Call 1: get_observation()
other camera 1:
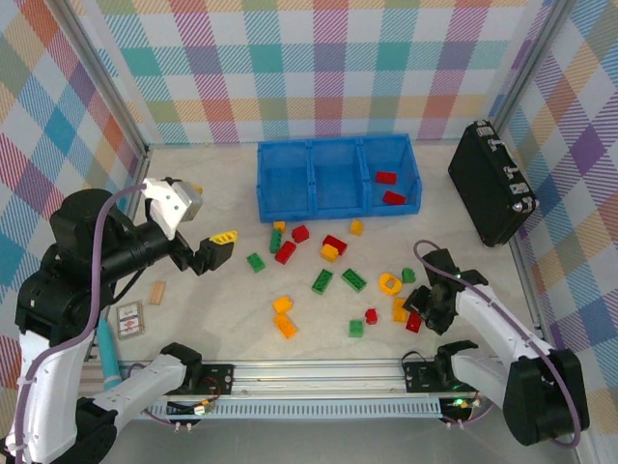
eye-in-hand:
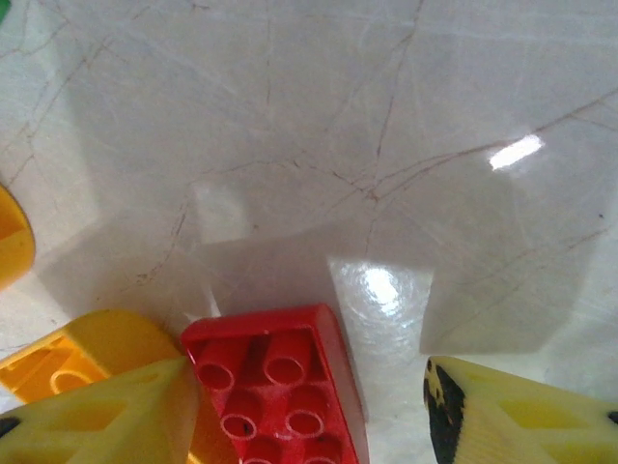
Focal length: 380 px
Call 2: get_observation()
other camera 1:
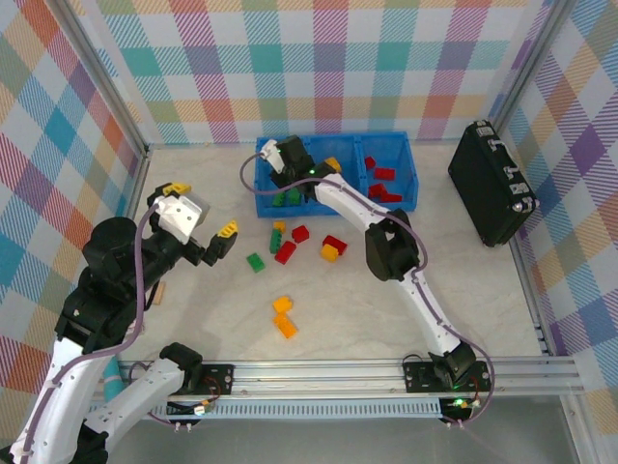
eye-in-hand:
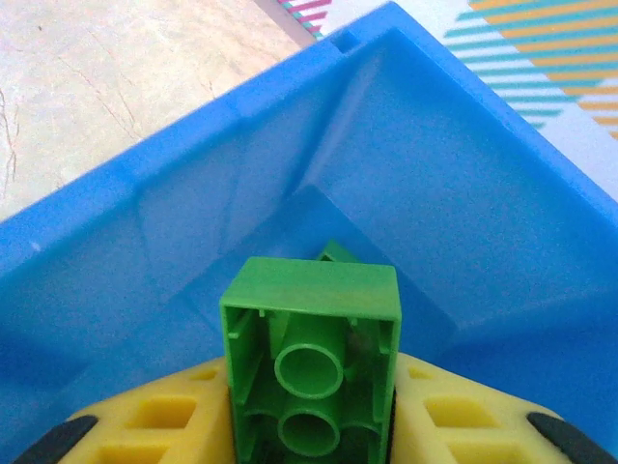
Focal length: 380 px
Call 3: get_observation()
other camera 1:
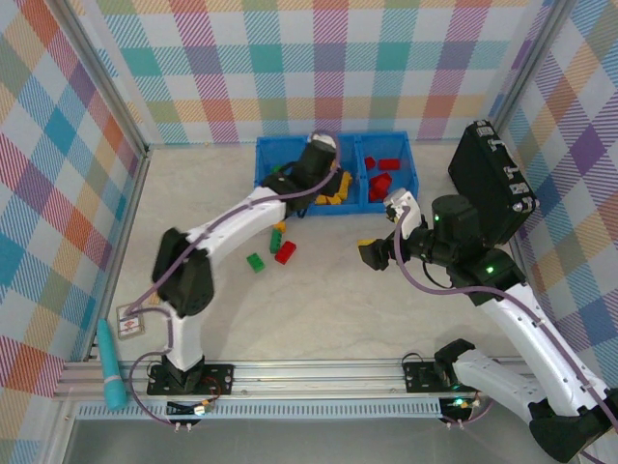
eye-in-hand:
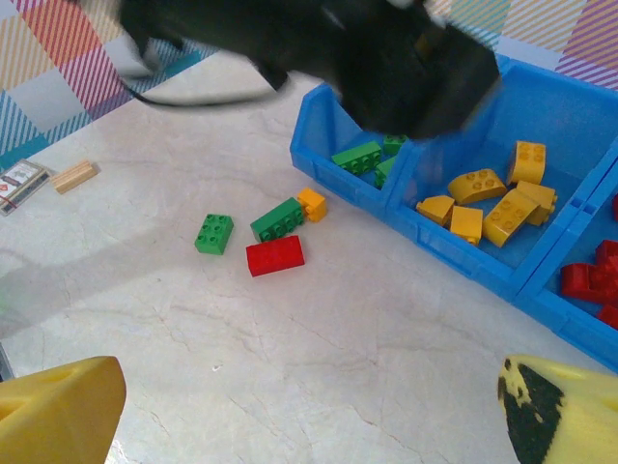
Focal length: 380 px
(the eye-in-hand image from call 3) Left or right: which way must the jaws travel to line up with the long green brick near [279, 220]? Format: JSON {"estimate": "left"}
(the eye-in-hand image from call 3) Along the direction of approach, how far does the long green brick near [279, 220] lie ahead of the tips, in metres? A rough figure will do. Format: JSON {"estimate_m": 0.34}
